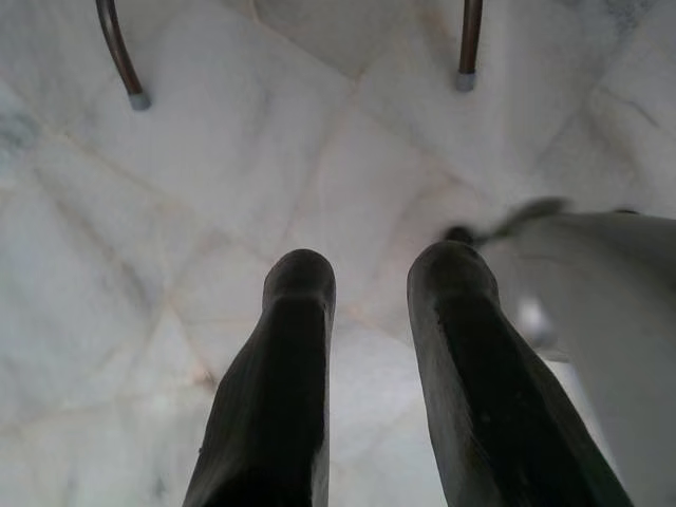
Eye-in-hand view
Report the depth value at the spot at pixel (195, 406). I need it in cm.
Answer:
Approximately 64.3 cm.
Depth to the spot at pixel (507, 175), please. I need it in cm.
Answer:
Approximately 55.5 cm.
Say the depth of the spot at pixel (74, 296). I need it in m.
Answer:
Approximately 0.637 m.
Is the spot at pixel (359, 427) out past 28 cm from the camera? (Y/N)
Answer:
Y.
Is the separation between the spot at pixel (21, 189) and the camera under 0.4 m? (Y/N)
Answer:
N.
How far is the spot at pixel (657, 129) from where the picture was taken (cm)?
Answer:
Approximately 53.5 cm.
